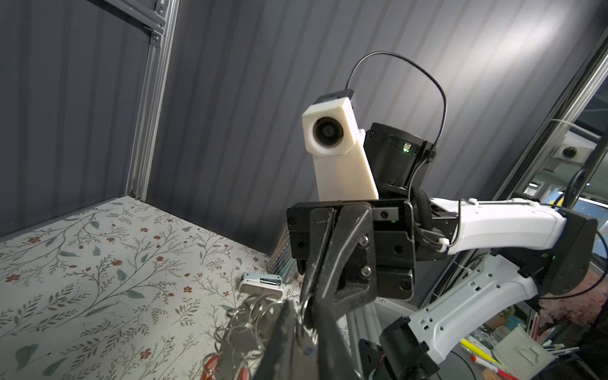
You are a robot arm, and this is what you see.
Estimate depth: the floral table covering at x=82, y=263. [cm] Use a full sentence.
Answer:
The estimated depth of the floral table covering at x=82, y=263 from the camera is 40.9 centimetres.
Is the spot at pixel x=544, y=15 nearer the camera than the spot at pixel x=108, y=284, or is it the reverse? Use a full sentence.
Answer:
Between the spot at pixel x=544, y=15 and the spot at pixel x=108, y=284, the one closer to the camera is the spot at pixel x=108, y=284.
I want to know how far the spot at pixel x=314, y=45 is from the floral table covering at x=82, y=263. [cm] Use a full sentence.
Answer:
The vector from the spot at pixel x=314, y=45 to the floral table covering at x=82, y=263 has a length of 67.2 centimetres.
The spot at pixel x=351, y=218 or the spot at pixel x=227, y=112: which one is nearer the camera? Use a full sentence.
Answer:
Of the spot at pixel x=351, y=218 and the spot at pixel x=227, y=112, the one in front from the camera's view is the spot at pixel x=351, y=218.
